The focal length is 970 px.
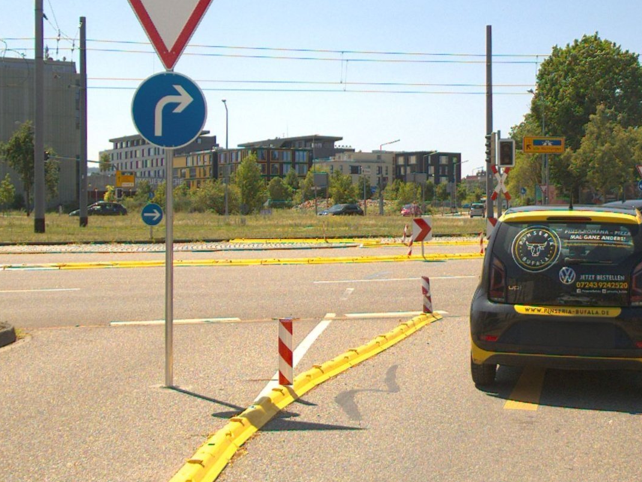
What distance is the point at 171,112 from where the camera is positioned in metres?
8.32

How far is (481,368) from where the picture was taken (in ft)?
24.9

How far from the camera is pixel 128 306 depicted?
1412 cm

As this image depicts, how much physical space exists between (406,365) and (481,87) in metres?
29.9

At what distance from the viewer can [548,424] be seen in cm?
675

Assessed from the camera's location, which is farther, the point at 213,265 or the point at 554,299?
the point at 213,265

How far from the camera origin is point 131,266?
20.5 meters

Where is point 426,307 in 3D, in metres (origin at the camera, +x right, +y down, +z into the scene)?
(1.34, 0.81, 12.30)

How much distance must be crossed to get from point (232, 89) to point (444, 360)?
126 inches

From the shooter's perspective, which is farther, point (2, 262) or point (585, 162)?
point (585, 162)

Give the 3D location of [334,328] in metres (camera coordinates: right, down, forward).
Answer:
(0.17, 0.99, 11.66)

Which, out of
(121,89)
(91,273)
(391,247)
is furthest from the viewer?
(391,247)

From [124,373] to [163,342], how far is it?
191cm

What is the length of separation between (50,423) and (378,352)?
3705 millimetres

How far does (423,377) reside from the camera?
8.47 m

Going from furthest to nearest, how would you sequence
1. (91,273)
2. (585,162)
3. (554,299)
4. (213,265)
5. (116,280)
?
(585,162) → (213,265) → (91,273) → (116,280) → (554,299)

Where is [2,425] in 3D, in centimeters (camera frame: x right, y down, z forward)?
(-215, 119, 689)

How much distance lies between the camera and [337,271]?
19327 millimetres

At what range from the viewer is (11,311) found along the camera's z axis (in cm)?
1368

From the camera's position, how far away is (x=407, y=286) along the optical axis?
54.3 ft

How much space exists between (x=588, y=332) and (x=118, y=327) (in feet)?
21.2

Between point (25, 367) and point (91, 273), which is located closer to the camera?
point (25, 367)

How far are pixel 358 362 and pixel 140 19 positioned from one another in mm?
3583
